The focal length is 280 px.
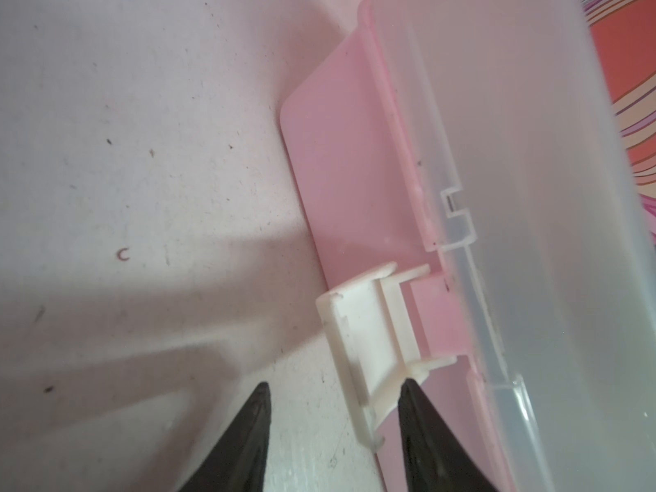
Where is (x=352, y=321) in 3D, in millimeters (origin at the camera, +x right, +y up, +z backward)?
(10, -27, -104)

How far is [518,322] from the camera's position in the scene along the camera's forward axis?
0.101m

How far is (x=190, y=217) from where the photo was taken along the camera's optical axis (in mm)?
108

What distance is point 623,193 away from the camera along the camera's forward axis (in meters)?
0.087

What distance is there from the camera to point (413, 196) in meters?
0.113

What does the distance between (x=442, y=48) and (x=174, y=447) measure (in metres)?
0.158

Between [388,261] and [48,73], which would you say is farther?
[388,261]

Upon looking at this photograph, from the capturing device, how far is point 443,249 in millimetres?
107

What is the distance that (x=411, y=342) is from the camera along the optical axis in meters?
0.121

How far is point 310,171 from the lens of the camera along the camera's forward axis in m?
0.150

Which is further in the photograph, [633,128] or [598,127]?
[633,128]

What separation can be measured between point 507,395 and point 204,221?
13.4 cm

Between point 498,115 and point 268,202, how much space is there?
0.105m

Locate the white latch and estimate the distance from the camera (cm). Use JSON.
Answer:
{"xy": [363, 340], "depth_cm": 10.7}

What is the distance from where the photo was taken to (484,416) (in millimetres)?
112

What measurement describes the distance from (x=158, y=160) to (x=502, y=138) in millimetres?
126

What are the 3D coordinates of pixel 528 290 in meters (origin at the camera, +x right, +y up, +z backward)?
(0.074, -0.015, -0.099)
